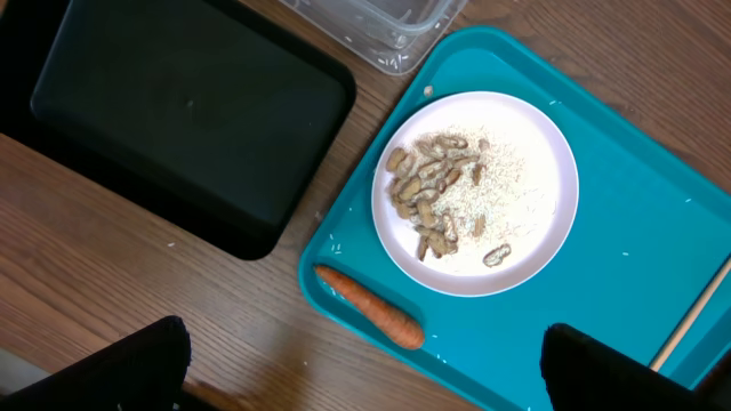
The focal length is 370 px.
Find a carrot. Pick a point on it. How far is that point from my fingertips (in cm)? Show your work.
Where the fingertips would meet: pixel (363, 337), depth: about 9.5 cm
Carrot: pixel (390, 319), depth: about 35.0 cm
Forward = object depth - fingertip depth = 35.0 - 9.5 = 25.5 cm
Right of the fingertips: about 2.2 cm
Down from the fingertips: about 7.3 cm
Straight-line distance = sqrt(forward^2 + right^2 + down^2) = sqrt(25.5^2 + 2.2^2 + 7.3^2) = 26.6 cm
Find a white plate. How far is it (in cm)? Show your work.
Position in the image: (486, 110)
Edge pixels: (372, 194), (577, 194)
Size in pixels = 577 - 372 = 205 px
Real size: about 18.7 cm
Depth = focal length * real size / size in pixels = 370 * 18.7 / 205 = 33.8 cm
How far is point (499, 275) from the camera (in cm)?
35.9
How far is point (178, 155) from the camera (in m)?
0.343
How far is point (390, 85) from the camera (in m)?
0.336
